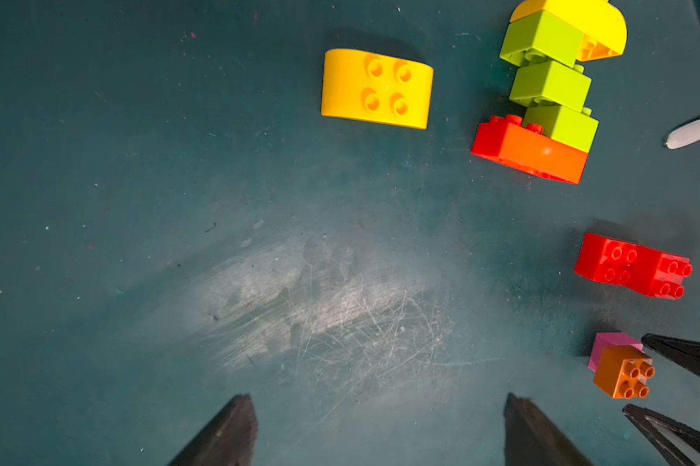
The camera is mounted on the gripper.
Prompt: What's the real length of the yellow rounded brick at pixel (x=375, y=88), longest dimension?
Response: 2 inches

